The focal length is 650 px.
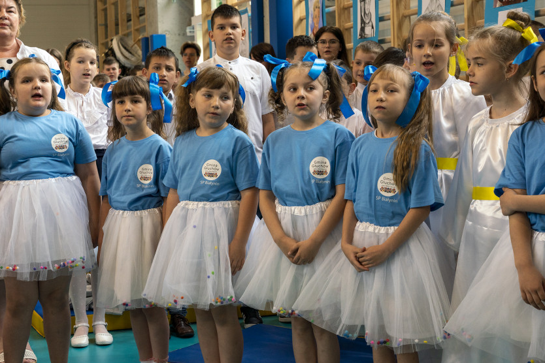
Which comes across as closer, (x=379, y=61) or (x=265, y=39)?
(x=379, y=61)

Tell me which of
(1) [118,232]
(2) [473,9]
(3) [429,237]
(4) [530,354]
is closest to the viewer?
(4) [530,354]

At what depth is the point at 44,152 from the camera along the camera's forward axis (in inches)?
103

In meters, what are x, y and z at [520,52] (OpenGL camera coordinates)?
(0.78, 0.40, -2.06)

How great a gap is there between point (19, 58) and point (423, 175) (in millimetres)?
2011

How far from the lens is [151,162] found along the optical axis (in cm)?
275

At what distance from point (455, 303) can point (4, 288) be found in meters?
2.06

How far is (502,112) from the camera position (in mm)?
2201

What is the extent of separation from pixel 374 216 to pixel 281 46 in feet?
15.6

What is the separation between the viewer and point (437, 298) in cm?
207

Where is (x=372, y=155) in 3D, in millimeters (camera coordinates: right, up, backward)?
(337, 89, -2203)

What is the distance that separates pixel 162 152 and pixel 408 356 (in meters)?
1.32

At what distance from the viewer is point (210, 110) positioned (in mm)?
2528

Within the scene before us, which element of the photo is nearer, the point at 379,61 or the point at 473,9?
the point at 379,61

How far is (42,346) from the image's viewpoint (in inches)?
136

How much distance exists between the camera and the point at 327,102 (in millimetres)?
2518

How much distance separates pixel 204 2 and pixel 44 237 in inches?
271

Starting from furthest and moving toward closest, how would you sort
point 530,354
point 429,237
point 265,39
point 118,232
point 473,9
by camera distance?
point 265,39
point 473,9
point 118,232
point 429,237
point 530,354

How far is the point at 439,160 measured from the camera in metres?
2.49

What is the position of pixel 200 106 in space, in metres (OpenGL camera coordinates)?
(-0.29, 0.30, -2.55)

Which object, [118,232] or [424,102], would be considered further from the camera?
[118,232]

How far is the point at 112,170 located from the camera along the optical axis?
2.80 m

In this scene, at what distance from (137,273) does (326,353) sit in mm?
862
